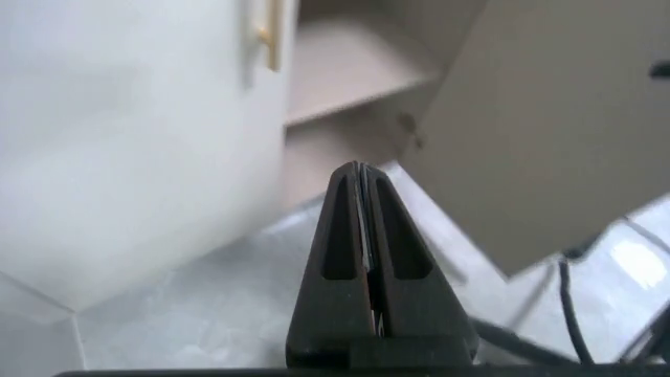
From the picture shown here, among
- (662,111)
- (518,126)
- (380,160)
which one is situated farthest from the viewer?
(380,160)

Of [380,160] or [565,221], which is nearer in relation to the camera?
[565,221]

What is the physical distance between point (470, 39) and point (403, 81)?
0.449ft

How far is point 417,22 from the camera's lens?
0.673 metres

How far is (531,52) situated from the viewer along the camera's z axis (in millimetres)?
530

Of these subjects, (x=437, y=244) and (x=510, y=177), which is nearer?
(x=510, y=177)

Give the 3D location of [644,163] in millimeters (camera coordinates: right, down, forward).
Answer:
(443, -41, 475)

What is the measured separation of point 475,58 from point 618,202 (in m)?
0.331

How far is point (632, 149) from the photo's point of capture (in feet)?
1.572

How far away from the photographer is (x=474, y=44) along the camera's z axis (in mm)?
598

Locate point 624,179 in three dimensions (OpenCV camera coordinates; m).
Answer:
(0.439, -0.020, 0.504)

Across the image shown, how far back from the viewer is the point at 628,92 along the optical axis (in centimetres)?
45.5

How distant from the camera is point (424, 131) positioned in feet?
2.568

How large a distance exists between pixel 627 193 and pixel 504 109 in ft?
0.749

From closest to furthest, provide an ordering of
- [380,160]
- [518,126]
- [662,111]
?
[662,111], [518,126], [380,160]

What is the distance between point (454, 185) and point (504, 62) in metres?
0.295

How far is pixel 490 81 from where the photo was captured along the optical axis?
0.604 m

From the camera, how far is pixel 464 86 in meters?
0.649

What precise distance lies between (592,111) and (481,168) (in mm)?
228

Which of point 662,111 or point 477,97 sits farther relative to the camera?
point 477,97

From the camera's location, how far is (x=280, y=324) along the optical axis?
2.394 feet

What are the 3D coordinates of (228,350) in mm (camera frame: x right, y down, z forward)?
(-212, 319, 682)

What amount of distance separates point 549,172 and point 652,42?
0.231m
